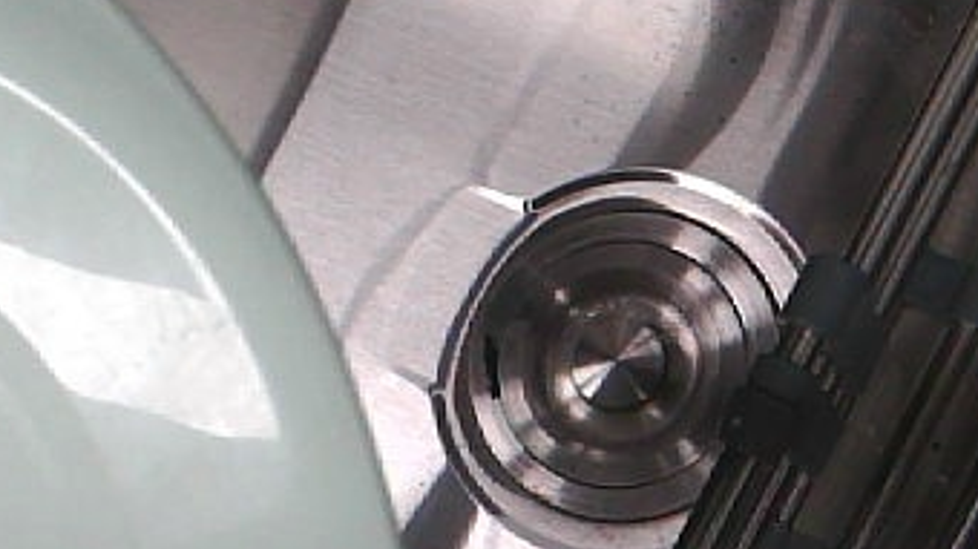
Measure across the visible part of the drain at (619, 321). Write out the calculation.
Physical size: about 13.8 cm
Endpoints: (518, 531), (689, 179)
Size in pixels = sqrt((689 - 518)^2 + (531 - 179)^2) = 391 px
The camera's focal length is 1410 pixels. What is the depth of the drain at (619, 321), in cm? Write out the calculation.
Depth = focal length * physical size / size in pixels = 1410 * 13.8 / 391 = 49.8 cm
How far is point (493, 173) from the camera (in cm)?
52.8
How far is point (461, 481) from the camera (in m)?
0.512
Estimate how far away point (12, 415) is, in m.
0.150
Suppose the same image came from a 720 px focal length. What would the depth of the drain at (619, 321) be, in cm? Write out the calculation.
Depth = focal length * physical size / size in pixels = 720 * 13.8 / 391 = 25.4 cm
